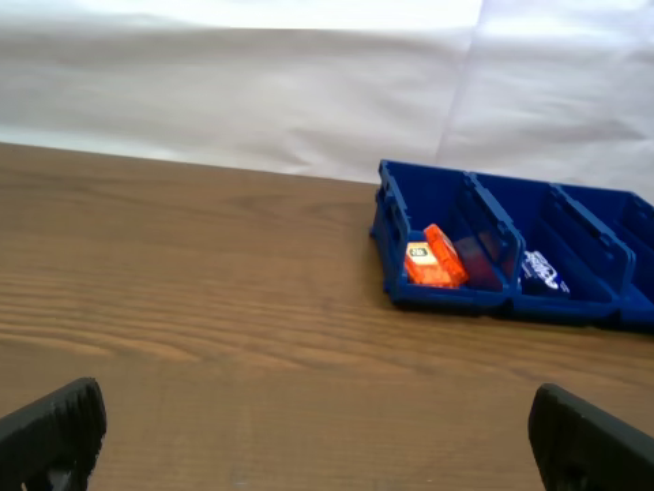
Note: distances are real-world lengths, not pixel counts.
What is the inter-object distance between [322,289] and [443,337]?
0.373ft

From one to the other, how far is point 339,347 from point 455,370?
0.301 ft

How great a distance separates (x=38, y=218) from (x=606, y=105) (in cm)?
69.5

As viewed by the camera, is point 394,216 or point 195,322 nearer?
point 195,322

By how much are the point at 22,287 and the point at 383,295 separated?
309mm

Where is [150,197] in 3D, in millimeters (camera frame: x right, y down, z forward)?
(-206, -56, 506)

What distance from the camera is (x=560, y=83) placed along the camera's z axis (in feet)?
1.871

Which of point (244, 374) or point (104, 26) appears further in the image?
point (104, 26)

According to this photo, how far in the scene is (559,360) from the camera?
1.238ft

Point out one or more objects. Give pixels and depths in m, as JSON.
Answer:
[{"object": "tray", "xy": [563, 259], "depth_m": 0.456}]

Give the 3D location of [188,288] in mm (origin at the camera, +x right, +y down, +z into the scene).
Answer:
(-120, 37, 380)

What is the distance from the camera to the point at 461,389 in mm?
332

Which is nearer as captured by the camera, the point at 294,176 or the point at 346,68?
the point at 346,68

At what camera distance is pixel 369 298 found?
1.346 ft

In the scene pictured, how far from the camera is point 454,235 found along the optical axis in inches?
19.03

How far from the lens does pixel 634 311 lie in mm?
398

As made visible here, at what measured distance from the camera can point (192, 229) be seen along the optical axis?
0.460 m

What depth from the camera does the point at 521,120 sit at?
0.591 meters
